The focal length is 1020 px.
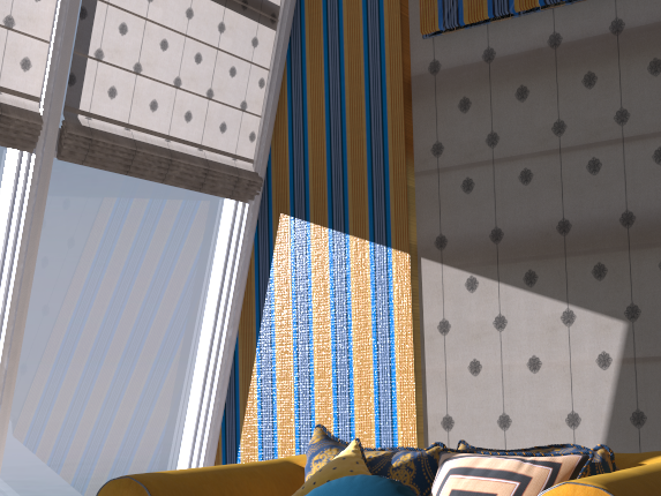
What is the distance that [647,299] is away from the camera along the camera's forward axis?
14.7ft

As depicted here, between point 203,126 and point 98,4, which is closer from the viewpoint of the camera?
point 98,4

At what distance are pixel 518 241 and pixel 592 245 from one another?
37cm

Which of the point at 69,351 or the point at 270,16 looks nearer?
the point at 270,16

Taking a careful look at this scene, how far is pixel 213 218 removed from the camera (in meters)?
31.7

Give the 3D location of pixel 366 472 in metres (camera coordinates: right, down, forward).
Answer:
(0.11, 0.72, 3.25)

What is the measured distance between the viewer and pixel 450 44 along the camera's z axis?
5.22 m

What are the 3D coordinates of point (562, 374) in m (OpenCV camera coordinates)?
(1.08, 0.59, 4.67)

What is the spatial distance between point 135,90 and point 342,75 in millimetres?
1149

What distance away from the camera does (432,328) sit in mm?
5092

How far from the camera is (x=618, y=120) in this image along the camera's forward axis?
4647 millimetres

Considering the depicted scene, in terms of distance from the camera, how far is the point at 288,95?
5744mm

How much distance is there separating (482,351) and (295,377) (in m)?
1.11

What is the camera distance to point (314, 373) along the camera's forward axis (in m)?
5.44

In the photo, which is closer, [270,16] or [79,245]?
[270,16]

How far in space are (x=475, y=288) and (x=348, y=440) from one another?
1.05 metres

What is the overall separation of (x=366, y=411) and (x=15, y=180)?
201 centimetres

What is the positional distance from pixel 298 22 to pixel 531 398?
247 centimetres

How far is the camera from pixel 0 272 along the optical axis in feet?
15.0

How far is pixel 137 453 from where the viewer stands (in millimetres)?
29680

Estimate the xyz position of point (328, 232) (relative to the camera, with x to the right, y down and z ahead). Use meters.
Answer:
(-0.01, -0.08, 5.49)

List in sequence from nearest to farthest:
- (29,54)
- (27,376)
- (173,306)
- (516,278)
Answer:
(29,54) → (516,278) → (27,376) → (173,306)

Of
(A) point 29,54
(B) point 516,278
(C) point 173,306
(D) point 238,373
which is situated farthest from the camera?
(C) point 173,306
